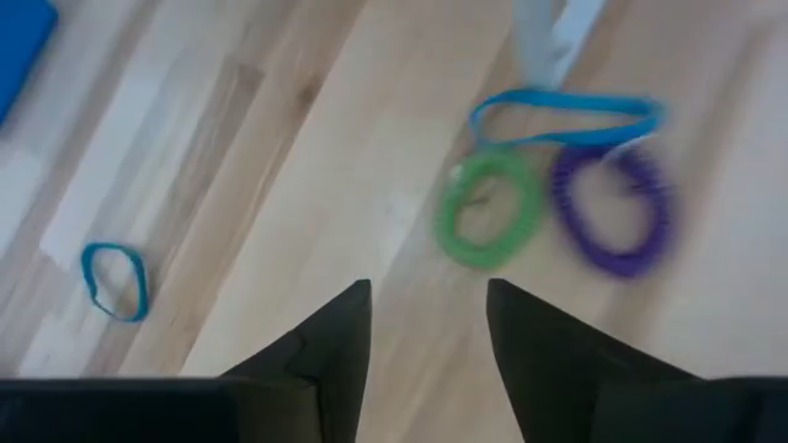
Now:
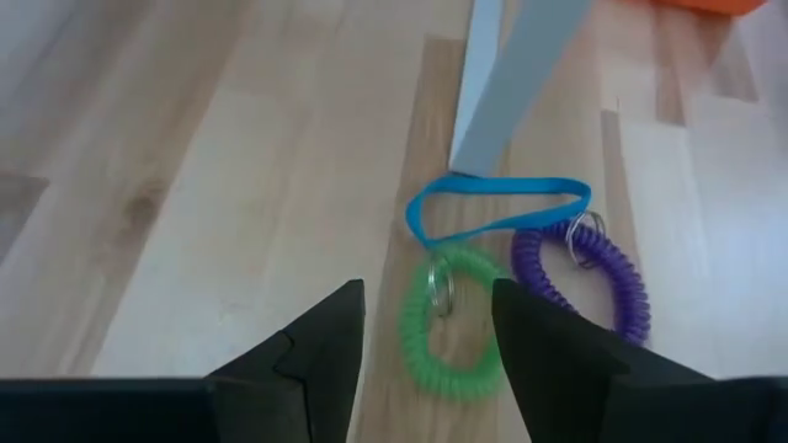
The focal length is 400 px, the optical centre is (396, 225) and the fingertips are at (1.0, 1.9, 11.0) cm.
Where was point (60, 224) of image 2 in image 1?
[267, 103]
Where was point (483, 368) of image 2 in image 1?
[498, 247]
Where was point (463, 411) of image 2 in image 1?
[472, 270]
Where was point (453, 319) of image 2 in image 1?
[483, 209]
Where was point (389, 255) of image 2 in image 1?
[451, 151]
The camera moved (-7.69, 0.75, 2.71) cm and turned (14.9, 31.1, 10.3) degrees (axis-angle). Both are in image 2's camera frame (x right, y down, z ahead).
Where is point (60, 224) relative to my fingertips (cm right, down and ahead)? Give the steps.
Match in image 1: (267, 103)
Lens distortion: small
Corrected for the turn = (267, 103) rotated by (-14.9, -31.1, -10.3) degrees = (-69, 243)
Shift in x = -69 - 60 = -129 px
Pixels from centre = -69 - 396 = -465 px
Depth = (focal length * move right - pixels from centre * move ahead) / shift = (400 * (-7.69) - (-465) * 2.71) / (-129) = (-3076 - (-1260.15)) / (-129) = -1815.85 / (-129) = 14.1 cm
Right of the camera ~ -12.0 cm
Down from the camera ~ 0.0 cm
From the fingertips = (right, down, depth) - fingertips = (-12.0, 0.0, 14.1) - (1.0, 1.9, 11.0) = (-13.0, -1.9, 3.1) cm
Is that point where the fingertips would close? no
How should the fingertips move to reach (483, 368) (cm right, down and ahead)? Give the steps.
Match in image 1: (498, 247)
Lens distortion: small
Corrected for the turn = (498, 247) rotated by (-14.9, -31.1, -10.3) degrees = (287, 359)
Shift in x = 287 - 483 = -196 px
Pixels from centre = 287 - 396 = -109 px
Depth = (focal length * move right - pixels from centre * move ahead) / shift = (400 * (-7.69) - (-109) * 2.71) / (-196) = (-3076 - (-295.39)) / (-196) = -2780.61 / (-196) = 14.2 cm
Right of the camera = (x - centre x) * depth / focal length = (483 - 396) * 14.2 / 400 = 3.1 cm
Down from the camera = (y - centre y) * depth / focal length = (368 - 225) * 14.2 / 400 = 5.1 cm
From the fingertips = (right, down, depth) - fingertips = (3.1, 5.1, 14.2) - (1.0, 1.9, 11.0) = (2.1, 3.2, 3.2) cm
Is that point where the fingertips would close? no
